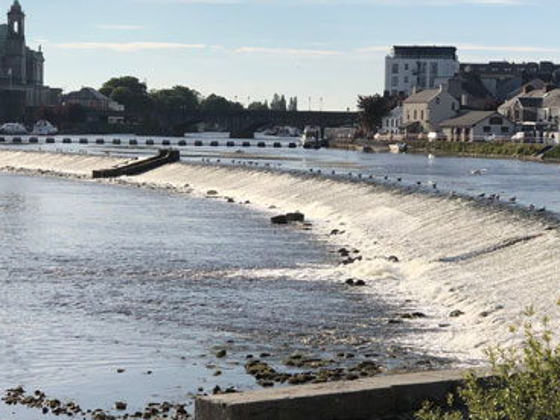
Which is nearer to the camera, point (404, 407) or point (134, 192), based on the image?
point (404, 407)

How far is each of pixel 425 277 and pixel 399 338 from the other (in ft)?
28.1

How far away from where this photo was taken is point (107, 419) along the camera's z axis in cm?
1852

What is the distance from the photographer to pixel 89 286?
110ft

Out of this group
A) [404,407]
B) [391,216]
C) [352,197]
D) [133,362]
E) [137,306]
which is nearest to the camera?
[404,407]

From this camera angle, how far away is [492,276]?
31930 millimetres

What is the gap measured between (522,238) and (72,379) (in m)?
18.4

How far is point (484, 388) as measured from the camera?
14.1 m

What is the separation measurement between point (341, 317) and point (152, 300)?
18.2 feet

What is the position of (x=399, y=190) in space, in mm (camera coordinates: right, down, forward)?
(5538, -880, 54877)

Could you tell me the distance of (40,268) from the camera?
3781 cm

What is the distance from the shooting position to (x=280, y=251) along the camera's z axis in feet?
139

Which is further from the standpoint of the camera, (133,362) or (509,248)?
(509,248)

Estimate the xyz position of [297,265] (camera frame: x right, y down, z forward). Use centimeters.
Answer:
(57, 180, 3824)

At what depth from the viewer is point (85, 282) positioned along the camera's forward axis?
113 feet

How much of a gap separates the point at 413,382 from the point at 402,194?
40.0m

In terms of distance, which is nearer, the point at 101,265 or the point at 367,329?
the point at 367,329

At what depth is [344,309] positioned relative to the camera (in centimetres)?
2944

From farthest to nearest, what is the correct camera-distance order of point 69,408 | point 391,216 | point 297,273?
point 391,216 > point 297,273 > point 69,408

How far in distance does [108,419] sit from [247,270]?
742 inches

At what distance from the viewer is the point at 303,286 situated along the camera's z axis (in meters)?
33.5

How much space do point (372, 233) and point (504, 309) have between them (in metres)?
19.9

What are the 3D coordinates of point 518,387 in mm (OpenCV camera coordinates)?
(1864, 1388, 9259)
